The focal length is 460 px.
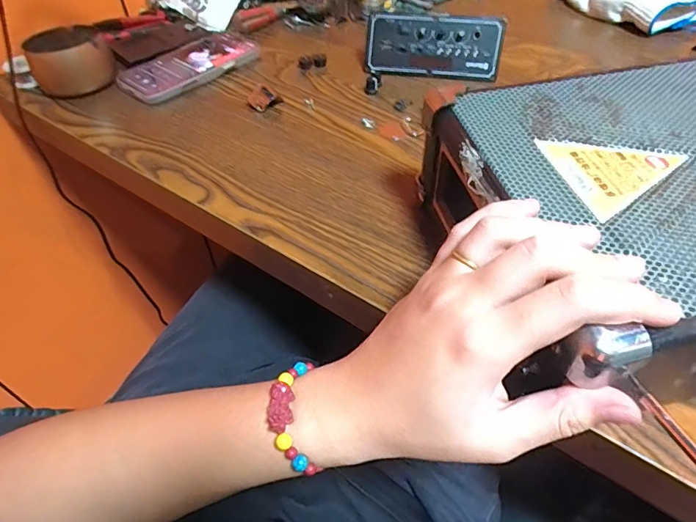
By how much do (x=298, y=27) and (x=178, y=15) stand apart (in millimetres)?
153

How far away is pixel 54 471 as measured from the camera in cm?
26.7

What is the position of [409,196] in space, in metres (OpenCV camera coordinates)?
(0.052, -0.055, 0.391)

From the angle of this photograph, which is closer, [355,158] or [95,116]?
[355,158]

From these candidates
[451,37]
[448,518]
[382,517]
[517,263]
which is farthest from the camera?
[451,37]

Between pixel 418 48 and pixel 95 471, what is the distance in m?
0.49

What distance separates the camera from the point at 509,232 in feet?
0.69

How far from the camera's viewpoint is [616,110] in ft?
0.96

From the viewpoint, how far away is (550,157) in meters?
0.27

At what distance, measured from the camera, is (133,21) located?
0.59 metres

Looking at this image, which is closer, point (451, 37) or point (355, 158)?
point (355, 158)

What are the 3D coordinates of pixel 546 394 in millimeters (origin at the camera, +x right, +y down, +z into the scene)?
(90, 61, 207)

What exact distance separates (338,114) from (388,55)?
0.365 ft

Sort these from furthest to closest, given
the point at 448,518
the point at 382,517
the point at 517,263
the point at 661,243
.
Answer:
the point at 448,518, the point at 382,517, the point at 661,243, the point at 517,263

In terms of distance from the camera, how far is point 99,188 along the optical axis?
62.9cm

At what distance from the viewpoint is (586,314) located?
0.18m

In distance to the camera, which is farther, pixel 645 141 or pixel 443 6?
pixel 443 6

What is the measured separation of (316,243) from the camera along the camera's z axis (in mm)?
354

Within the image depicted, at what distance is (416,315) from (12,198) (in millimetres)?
598

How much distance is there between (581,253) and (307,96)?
0.37 meters

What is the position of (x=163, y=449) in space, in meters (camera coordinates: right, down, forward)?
(-0.106, 0.109, 0.263)

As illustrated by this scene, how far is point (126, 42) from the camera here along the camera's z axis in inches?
21.75

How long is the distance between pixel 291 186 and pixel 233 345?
203 mm
